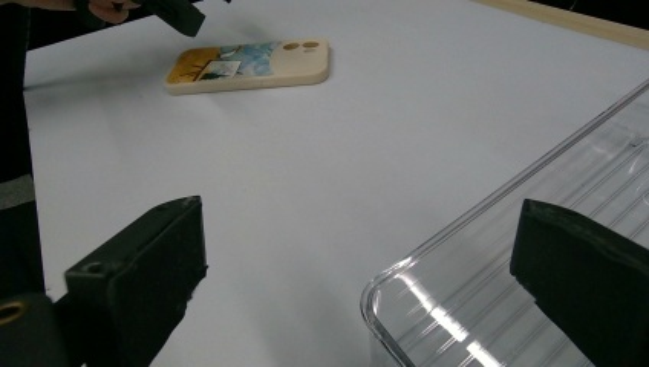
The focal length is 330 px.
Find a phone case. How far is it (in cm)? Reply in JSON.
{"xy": [286, 63], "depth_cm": 33.6}
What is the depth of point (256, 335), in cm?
17.1
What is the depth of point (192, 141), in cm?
28.5
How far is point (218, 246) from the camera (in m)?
0.211
